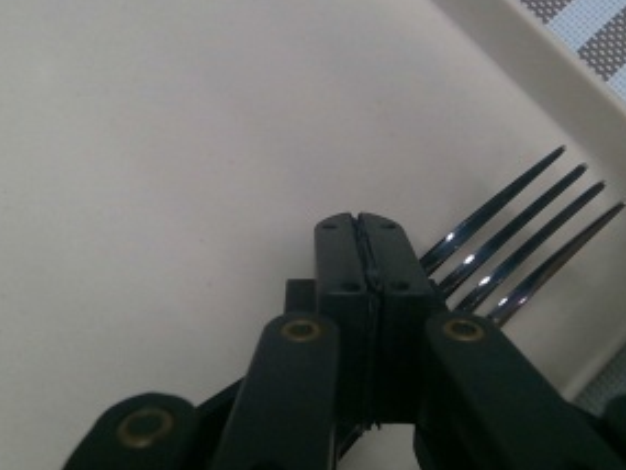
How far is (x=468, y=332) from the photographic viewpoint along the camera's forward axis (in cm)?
6.7

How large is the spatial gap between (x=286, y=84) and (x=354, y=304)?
73 mm

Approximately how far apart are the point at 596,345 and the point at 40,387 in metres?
0.124

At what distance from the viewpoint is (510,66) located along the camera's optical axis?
122 mm

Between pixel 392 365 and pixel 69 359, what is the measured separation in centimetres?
7.6

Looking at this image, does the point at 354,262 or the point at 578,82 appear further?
the point at 578,82

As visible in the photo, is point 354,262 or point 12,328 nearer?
point 354,262

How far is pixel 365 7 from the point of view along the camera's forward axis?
128mm

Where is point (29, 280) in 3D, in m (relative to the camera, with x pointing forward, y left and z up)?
(0.112, 0.066, -0.011)

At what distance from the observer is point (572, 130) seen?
12.0cm

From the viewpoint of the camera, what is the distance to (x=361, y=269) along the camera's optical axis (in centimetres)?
7.9

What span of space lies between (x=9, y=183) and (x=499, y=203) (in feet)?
0.394

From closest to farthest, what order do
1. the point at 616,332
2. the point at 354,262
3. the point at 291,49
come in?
the point at 354,262 < the point at 616,332 < the point at 291,49

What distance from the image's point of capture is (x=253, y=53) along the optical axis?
125 millimetres

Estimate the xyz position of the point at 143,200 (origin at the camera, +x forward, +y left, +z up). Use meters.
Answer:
(0.117, 0.041, 0.008)

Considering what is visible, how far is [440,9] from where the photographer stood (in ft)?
0.417

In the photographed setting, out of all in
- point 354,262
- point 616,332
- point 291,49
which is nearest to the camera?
point 354,262

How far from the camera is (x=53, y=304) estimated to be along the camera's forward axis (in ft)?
0.364

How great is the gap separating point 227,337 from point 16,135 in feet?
0.241

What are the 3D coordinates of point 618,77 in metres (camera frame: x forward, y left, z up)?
(0.130, -0.084, 0.043)

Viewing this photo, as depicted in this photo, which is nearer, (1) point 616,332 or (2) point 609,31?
(1) point 616,332

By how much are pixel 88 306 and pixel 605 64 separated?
0.489ft

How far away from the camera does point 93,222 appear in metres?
0.115
